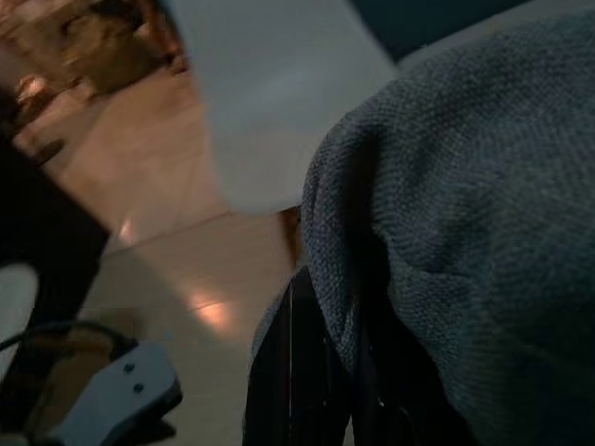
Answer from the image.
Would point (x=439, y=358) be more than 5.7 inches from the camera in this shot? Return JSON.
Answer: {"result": false}
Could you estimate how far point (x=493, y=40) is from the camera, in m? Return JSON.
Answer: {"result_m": 0.062}
